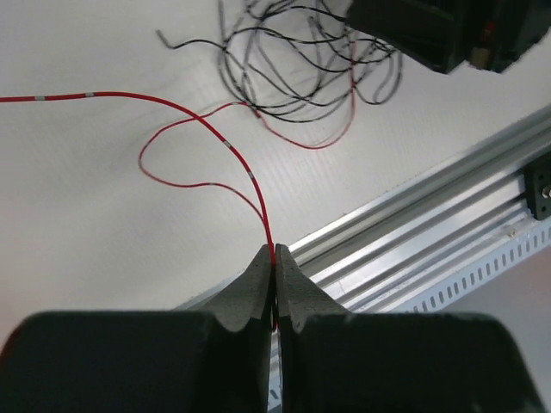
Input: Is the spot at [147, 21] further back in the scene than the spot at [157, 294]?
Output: No
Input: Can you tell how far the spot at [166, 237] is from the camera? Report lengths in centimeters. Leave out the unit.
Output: 26.5
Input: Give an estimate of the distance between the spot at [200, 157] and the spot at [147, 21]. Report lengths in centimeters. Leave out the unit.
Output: 9.1
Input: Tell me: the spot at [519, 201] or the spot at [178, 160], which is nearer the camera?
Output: spot at [178, 160]
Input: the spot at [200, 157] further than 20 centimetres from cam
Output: Yes
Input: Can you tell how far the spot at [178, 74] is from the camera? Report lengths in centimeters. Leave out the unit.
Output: 22.4
